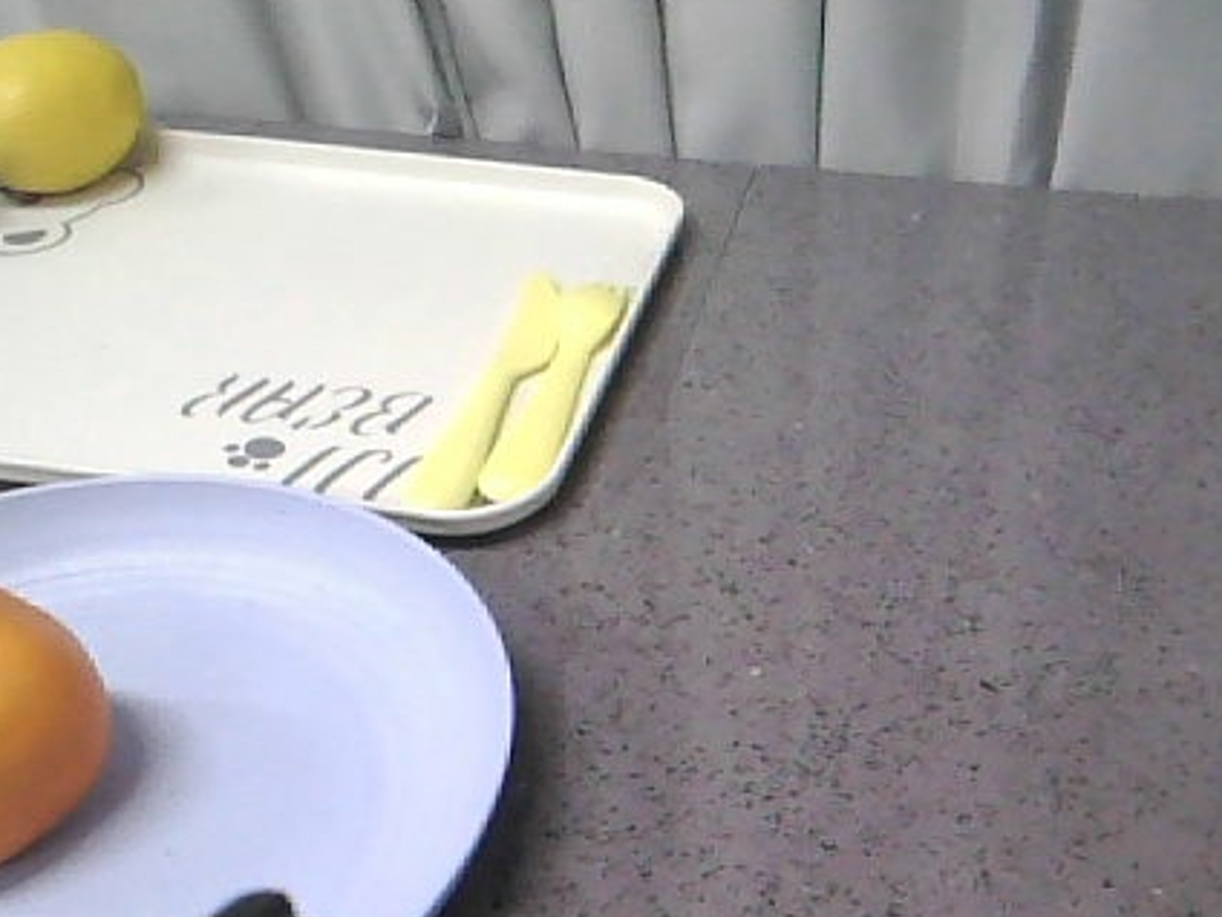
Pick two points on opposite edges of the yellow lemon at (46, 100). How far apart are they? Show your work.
True span ≈ 6.7 cm
Edges: (46, 30), (46, 191)
Apparent span = 191 − 30 = 161 px
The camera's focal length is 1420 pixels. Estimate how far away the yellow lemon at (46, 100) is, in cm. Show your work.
Depth = focal length × true span / apparent span = 1420 × 6.7 / 161 = 59.1 cm
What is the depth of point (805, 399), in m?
0.53
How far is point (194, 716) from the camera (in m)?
0.39
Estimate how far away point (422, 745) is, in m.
0.37
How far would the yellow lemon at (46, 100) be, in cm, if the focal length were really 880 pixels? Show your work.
Depth = focal length × true span / apparent span = 880 × 6.7 / 161 = 36.6 cm
